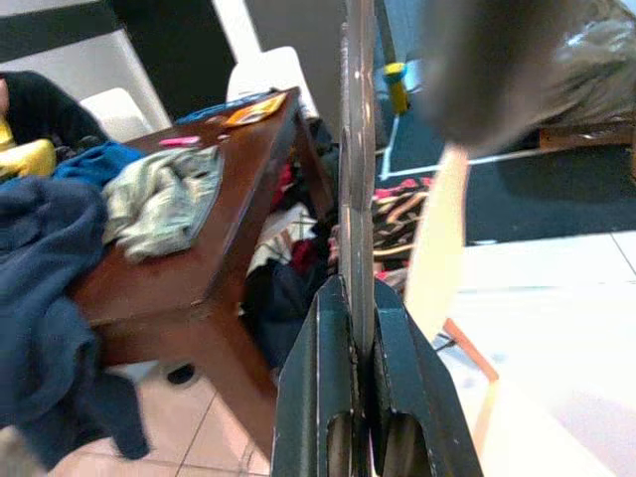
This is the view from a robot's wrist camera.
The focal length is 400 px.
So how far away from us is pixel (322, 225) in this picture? It's roughly 833 mm from the lens.
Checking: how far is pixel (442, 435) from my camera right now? Its depth is about 63 mm.
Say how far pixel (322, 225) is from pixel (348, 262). Looks like 751 mm.
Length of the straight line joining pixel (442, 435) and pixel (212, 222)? I'd say 401 mm.
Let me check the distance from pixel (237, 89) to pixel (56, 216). approx 969 mm
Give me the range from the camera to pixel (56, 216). It's roughly 463 mm from the lens.
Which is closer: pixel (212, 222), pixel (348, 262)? Pixel (348, 262) is closest.
